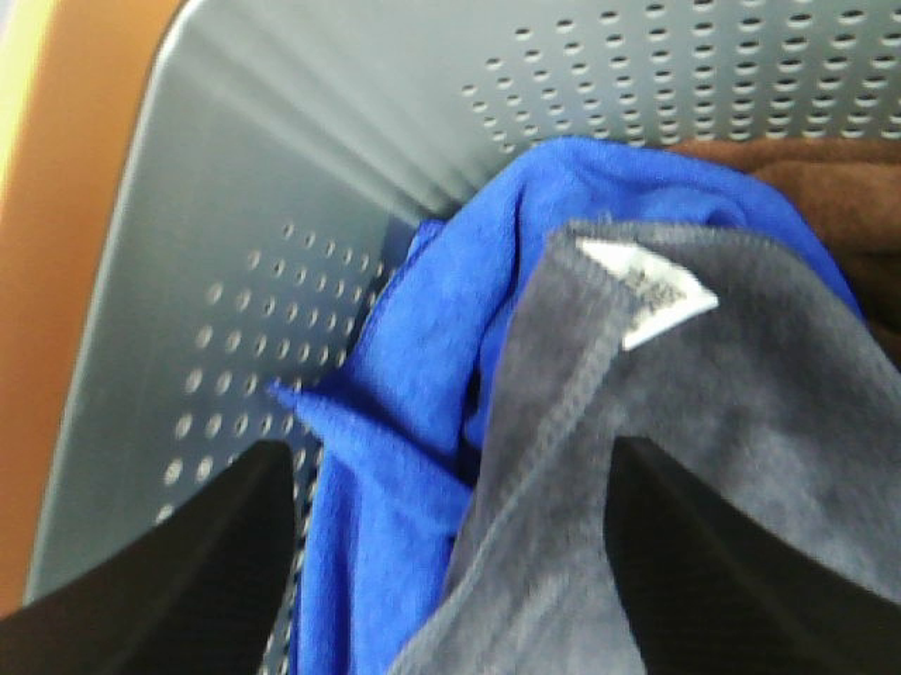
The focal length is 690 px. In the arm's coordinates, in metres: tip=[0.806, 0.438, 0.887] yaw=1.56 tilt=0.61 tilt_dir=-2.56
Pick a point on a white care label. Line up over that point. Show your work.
White care label: pixel (668, 288)
Where the gripper would land: (508, 468)
Gap right in the picture ≈ 0.036 m
Gap up in the picture ≈ 0.042 m
Picture right, in the arm's axes = (cos(yaw), sin(yaw)) = (cos(1.56), sin(1.56)) = (0.011, 1.000)
Picture up, in the arm's axes = (-sin(yaw), cos(yaw)) = (-1.000, 0.011)
Move = gap right * picture right + gap up * picture up = 0.036 * (0.011, 1.000) + 0.042 * (-1.000, 0.011) = (-0.042, 0.036) m
New position = tip + move = (0.806, 0.438) + (-0.042, 0.036) = (0.764, 0.474) m
Distance to move = sqrt((-0.042)^2 + 0.036^2) = 0.055 m
Lined up before the move (within 0.02 m)? 0.055 >= 0.02, so no
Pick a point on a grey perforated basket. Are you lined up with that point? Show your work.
Grey perforated basket: pixel (307, 127)
Where the gripper would land: (508, 468)
Gap right in the picture ≈ -0.054 m
Gap up in the picture ≈ 0.086 m
Picture right, in the arm's axes = (cos(yaw), sin(yaw)) = (cos(1.56), sin(1.56)) = (0.011, 1.000)
Picture up, in the arm's axes = (-sin(yaw), cos(yaw)) = (-1.000, 0.011)
Move = gap right * picture right + gap up * picture up = -0.054 * (0.011, 1.000) + 0.086 * (-1.000, 0.011) = (-0.087, -0.053) m
New position = tip + move = (0.806, 0.438) + (-0.087, -0.053) = (0.719, 0.385) m
Distance to move = sqrt((-0.087)^2 + (-0.053)^2) = 0.102 m
Lined up (within 0.02 m)? 0.102 >= 0.02, so no
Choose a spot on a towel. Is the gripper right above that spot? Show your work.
Towel: pixel (842, 182)
Where the gripper would land: (508, 468)
Gap right in the picture ≈ 0.083 m
Gap up in the picture ≈ 0.081 m
Picture right, in the arm's axes = (cos(yaw), sin(yaw)) = (cos(1.56), sin(1.56)) = (0.011, 1.000)
Picture up, in the arm's axes = (-sin(yaw), cos(yaw)) = (-1.000, 0.011)
Move = gap right * picture right + gap up * picture up = 0.083 * (0.011, 1.000) + 0.081 * (-1.000, 0.011) = (-0.080, 0.084) m
New position = tip + move = (0.806, 0.438) + (-0.080, 0.084) = (0.726, 0.522) m
Distance to move = sqrt((-0.080)^2 + 0.084^2) = 0.116 m
Lined up (within 0.02 m)? 0.116 >= 0.02, so no
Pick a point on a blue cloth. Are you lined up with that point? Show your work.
Blue cloth: pixel (396, 421)
Where the gripper would land: (508, 468)
Gap right in the picture ≈ -0.039 m
Gap up in the picture ≈ 0.009 m
Picture right, in the arm's axes = (cos(yaw), sin(yaw)) = (cos(1.56), sin(1.56)) = (0.011, 1.000)
Picture up, in the arm's axes = (-sin(yaw), cos(yaw)) = (-1.000, 0.011)
Move = gap right * picture right + gap up * picture up = -0.039 * (0.011, 1.000) + 0.009 * (-1.000, 0.011) = (-0.009, -0.039) m
New position = tip + move = (0.806, 0.438) + (-0.009, -0.039) = (0.797, 0.399) m
Distance to move = sqrt((-0.009)^2 + (-0.039)^2) = 0.040 m
Lined up (within 0.02 m)? 0.040 >= 0.02, so no
